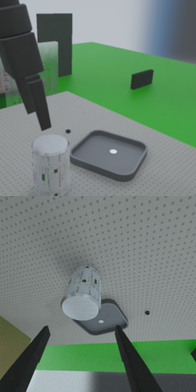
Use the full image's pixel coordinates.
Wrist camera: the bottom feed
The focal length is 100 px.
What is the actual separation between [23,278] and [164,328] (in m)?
0.518

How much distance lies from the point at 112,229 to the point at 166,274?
168mm

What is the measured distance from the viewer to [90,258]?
227mm

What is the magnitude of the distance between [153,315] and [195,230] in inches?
9.69

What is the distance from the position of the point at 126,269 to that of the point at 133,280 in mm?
38

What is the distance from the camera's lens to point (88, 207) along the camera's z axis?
0.557 feet

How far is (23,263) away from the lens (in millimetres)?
233

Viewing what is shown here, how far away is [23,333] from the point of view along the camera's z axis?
1.882 feet

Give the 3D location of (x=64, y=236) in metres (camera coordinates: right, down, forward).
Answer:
(-0.069, -0.117, 0.198)

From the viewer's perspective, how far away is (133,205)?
0.558ft

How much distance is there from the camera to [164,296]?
29.9cm

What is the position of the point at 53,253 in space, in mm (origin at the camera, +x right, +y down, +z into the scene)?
(-103, -93, 218)

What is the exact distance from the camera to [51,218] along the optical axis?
178 millimetres

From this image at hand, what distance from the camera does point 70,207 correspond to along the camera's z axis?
0.169m

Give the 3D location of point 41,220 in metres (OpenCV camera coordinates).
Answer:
(-0.109, -0.139, 0.180)

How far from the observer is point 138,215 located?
0.179m
